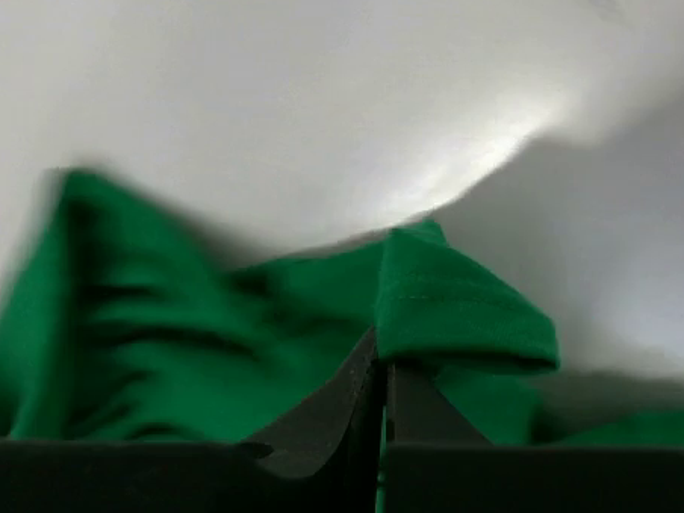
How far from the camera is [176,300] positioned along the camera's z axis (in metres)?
0.267

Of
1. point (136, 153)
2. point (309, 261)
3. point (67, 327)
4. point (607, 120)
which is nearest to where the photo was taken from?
point (607, 120)

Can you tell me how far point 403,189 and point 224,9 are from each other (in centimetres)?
8.9

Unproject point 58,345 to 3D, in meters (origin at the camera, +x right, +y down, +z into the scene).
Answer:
(-0.133, 0.042, 0.295)

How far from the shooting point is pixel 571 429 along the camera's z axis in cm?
20.1

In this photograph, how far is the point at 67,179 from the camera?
0.933ft

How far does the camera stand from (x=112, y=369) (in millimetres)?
291

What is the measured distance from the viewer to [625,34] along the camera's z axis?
0.153m

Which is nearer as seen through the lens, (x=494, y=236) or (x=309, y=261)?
(x=494, y=236)

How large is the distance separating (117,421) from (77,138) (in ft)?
0.435

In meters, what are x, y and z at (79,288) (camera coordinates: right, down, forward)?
(-0.122, 0.015, 0.293)

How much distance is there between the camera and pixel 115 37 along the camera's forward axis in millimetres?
244

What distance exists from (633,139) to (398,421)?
0.119 m

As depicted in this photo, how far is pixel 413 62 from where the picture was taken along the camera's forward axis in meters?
0.186

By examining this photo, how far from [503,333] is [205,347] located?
6.55 inches

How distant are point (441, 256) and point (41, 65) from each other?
8.36 inches

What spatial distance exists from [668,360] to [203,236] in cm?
18.5

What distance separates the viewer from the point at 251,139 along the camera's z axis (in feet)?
0.748

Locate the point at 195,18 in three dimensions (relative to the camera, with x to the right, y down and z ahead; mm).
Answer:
(-52, -86, 222)

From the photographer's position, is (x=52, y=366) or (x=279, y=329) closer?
(x=279, y=329)

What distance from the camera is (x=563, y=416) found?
0.202 m

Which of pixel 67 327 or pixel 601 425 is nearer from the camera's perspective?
pixel 601 425

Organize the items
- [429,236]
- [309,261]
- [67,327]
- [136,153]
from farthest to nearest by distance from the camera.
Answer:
[67,327], [136,153], [309,261], [429,236]
